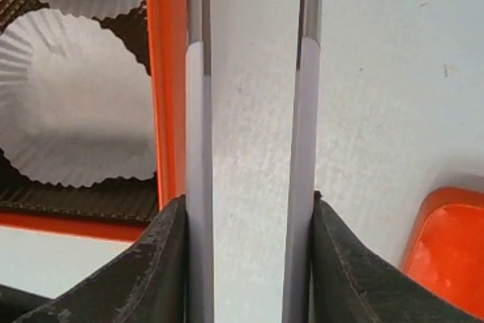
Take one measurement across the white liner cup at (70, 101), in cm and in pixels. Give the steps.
True size: about 8.7 cm
Edge pixels: (65, 15), (75, 186)
Size in pixels = sqrt((75 - 65)^2 + (186 - 15)^2) = 171 px
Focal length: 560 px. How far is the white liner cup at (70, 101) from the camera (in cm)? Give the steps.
Distance = focal length * true size / size in pixels = 560 * 8.7 / 171 = 28.5 cm
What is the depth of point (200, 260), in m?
0.122
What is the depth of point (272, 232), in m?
0.318
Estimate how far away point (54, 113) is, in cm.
29.5
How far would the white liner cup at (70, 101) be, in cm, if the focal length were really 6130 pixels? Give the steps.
Distance = focal length * true size / size in pixels = 6130 * 8.7 / 171 = 311.9 cm
